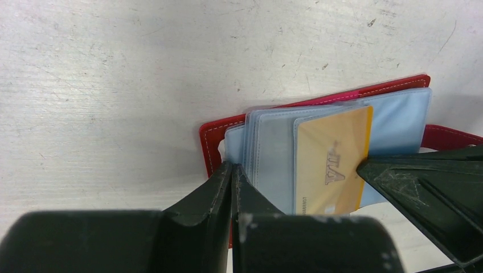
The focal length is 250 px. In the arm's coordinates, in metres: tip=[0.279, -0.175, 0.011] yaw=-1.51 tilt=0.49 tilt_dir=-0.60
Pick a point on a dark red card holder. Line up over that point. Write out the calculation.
Dark red card holder: at (212, 139)
Spot straight below the gripper: (229, 162)
Error right in the image ≈ -0.011 m
Error up in the image ≈ 0.019 m
Image right, in the arm's axes = (cos(yaw), sin(yaw)) = (cos(-1.51), sin(-1.51)) = (0.061, -0.998)
Image up, in the arm's axes = (-sin(yaw), cos(yaw)) = (0.998, 0.061)
Move = error right * image right + error up * image up = -0.011 * (0.061, -0.998) + 0.019 * (0.998, 0.061) = (0.018, 0.012) m
Target = tip + move = (0.279, -0.175) + (0.018, 0.012) = (0.297, -0.163) m
Length of the move = sqrt(0.018^2 + 0.012^2) = 0.022 m
Already lined up (within 0.02 m)? 0.022 >= 0.02, so no
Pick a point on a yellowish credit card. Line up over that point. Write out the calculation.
Yellowish credit card: at (330, 165)
Spot straight below the gripper: (229, 162)
Error right in the image ≈ 0.065 m
Error up in the image ≈ -0.007 m
Image right, in the arm's axes = (cos(yaw), sin(yaw)) = (cos(-1.51), sin(-1.51)) = (0.061, -0.998)
Image up, in the arm's axes = (-sin(yaw), cos(yaw)) = (0.998, 0.061)
Move = error right * image right + error up * image up = 0.065 * (0.061, -0.998) + (-0.007) * (0.998, 0.061) = (-0.003, -0.065) m
Target = tip + move = (0.279, -0.175) + (-0.003, -0.065) = (0.276, -0.240) m
Length of the move = sqrt((-0.003)^2 + (-0.065)^2) = 0.065 m
Already lined up (within 0.02 m)? 0.065 >= 0.02, so no
